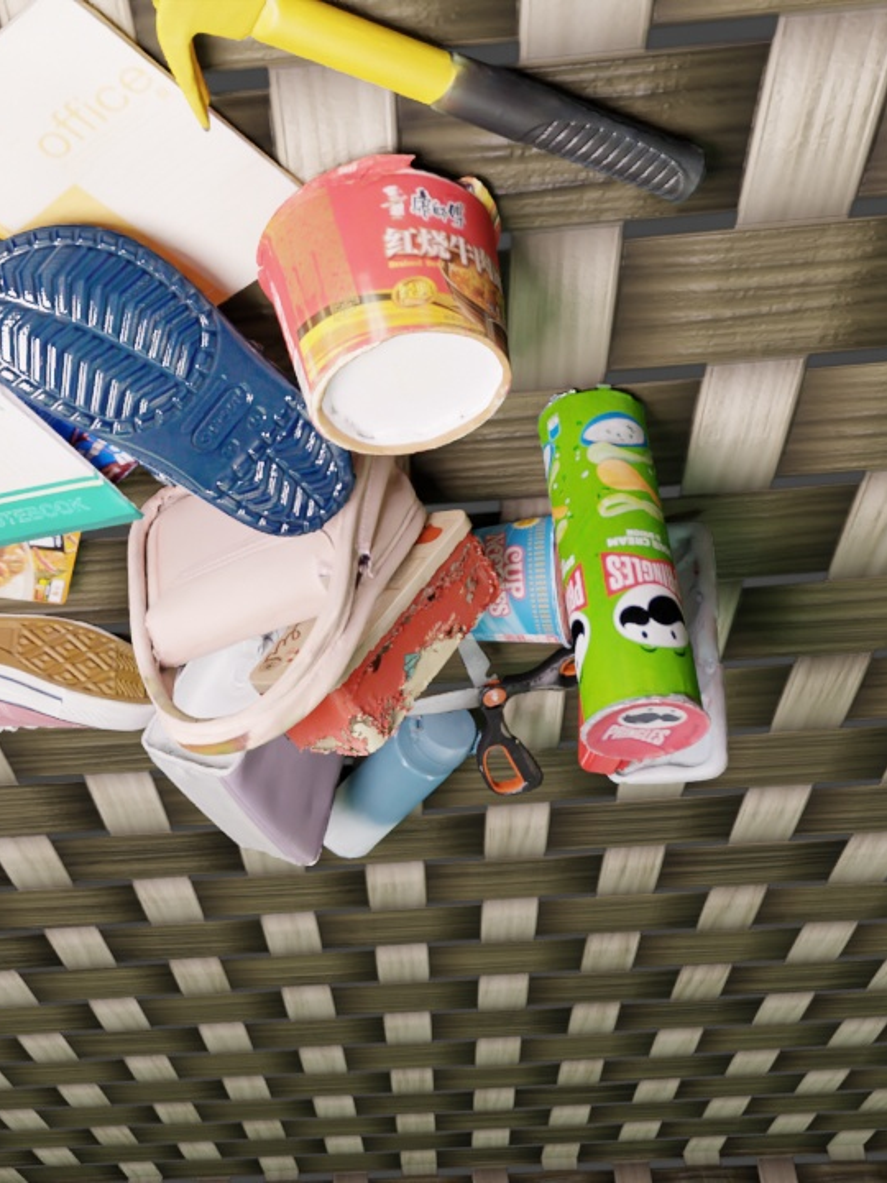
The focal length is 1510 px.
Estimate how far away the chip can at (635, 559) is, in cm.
91.6
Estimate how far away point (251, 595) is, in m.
0.896
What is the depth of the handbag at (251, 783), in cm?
118.7
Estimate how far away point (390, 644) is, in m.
0.930
